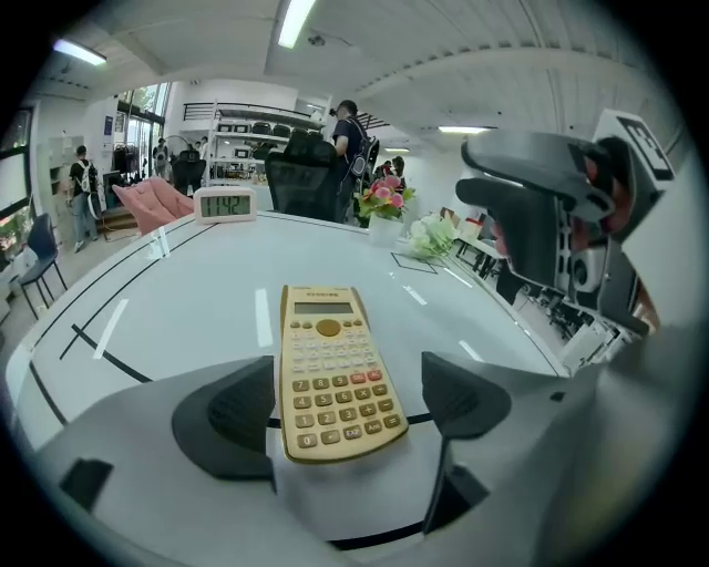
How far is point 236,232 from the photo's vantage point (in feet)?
0.946

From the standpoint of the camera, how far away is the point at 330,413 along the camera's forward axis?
0.262ft

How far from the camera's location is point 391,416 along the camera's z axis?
8.5 cm

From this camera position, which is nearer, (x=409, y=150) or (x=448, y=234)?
(x=448, y=234)

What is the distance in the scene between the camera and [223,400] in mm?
40

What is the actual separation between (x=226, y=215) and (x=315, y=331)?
35.5 cm

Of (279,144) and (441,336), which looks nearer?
(441,336)

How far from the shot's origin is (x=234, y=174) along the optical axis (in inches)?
94.88

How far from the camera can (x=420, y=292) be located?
0.829ft

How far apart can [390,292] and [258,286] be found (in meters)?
0.172

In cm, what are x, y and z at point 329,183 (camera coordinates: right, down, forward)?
(-14.9, -61.7, 98.6)

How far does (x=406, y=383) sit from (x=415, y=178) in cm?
579.9

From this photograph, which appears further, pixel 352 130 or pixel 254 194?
pixel 352 130

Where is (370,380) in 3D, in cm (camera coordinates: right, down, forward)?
(1.2, 6.9, 10.3)

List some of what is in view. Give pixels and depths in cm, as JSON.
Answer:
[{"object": "calculator", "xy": [334, 371], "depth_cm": 10.4}]

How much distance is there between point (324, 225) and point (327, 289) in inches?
11.98

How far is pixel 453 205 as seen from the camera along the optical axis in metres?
4.170

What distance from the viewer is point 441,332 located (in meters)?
0.184
